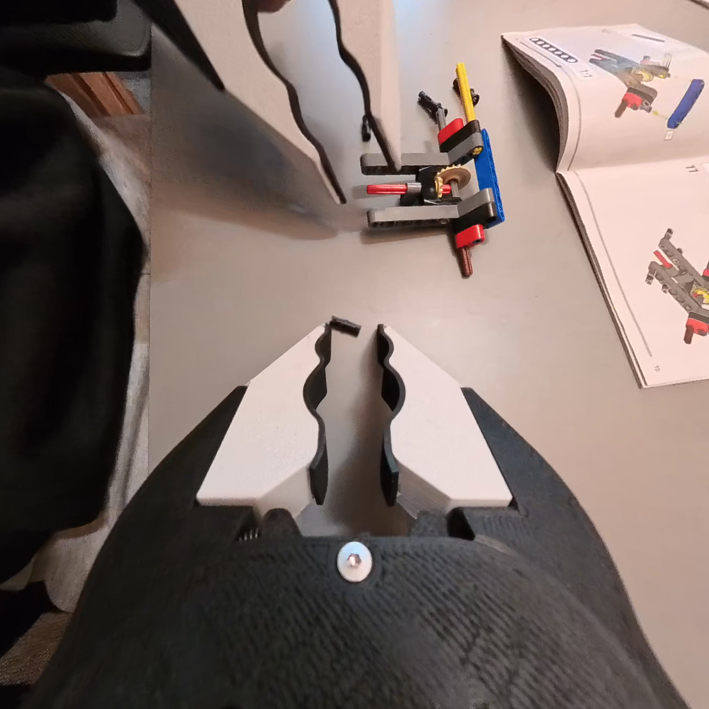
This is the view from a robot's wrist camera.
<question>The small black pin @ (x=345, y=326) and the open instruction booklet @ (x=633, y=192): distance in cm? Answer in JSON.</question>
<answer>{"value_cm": 19.0}</answer>
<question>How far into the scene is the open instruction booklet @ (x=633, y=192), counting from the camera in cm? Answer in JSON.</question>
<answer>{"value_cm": 17.7}</answer>
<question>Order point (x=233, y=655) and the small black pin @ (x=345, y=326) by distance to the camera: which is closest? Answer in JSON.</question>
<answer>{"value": "point (x=233, y=655)"}</answer>
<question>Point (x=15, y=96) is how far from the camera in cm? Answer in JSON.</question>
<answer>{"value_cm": 16.2}</answer>
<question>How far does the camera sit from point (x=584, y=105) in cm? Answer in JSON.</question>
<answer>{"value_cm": 17.2}</answer>
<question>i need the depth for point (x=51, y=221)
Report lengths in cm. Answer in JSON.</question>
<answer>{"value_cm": 16.2}</answer>
